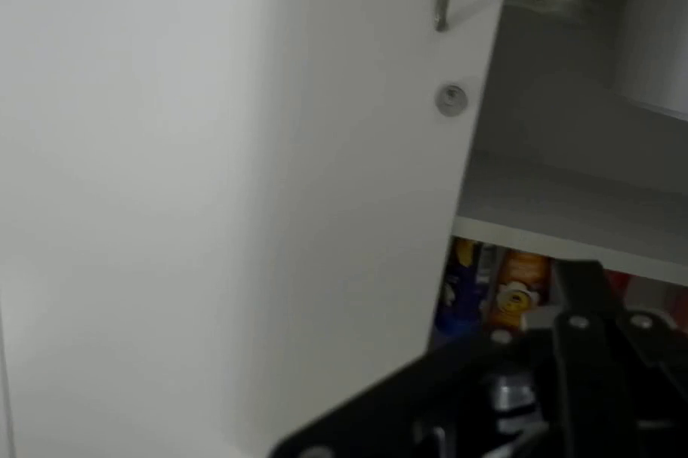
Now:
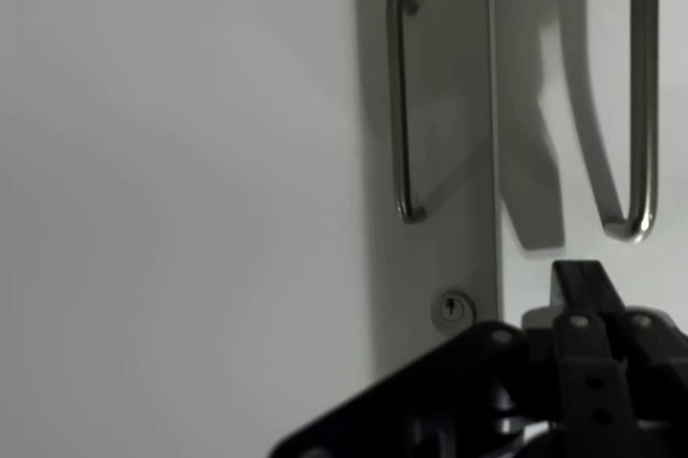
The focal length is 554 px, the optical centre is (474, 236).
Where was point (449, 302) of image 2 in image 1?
[449, 92]
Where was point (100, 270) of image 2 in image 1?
[184, 10]
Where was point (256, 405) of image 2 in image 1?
[292, 138]
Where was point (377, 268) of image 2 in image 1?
[400, 57]
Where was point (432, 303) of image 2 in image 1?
[436, 91]
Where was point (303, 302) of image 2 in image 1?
[341, 70]
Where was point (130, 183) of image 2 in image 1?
out of view
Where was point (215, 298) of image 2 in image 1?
[275, 52]
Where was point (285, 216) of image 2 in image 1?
[340, 3]
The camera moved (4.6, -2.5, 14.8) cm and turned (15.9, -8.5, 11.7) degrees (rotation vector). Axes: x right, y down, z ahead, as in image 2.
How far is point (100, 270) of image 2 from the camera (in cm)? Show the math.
Match in image 1: (184, 10)
Lens distortion: small
With the camera's turn undone = (184, 10) rotated by (-15.9, 8.5, -11.7) degrees = (274, 230)
Shift in x = 274 - 100 = 174 px
Pixels from centre = 274 - 474 = -200 px
Depth = (focal length × move right - pixels from centre × move ahead) / shift = (554 × 4.6 - (-200) × 14.8) / 174 = (2548.4 - (-2960)) / 174 = 5508.4 / 174 = 31.7 cm
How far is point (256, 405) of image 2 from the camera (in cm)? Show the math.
Match in image 1: (292, 138)
Lens distortion: small
With the camera's turn undone = (292, 138) rotated by (-15.9, 8.5, -11.7) degrees = (380, 322)
Shift in x = 380 - 256 = 124 px
Pixels from centre = 380 - 474 = -94 px
Depth = (focal length × move right - pixels from centre × move ahead) / shift = (554 × 4.6 - (-94) × 14.8) / 124 = (2548.4 - (-1391.2)) / 124 = 3939.6 / 124 = 31.8 cm
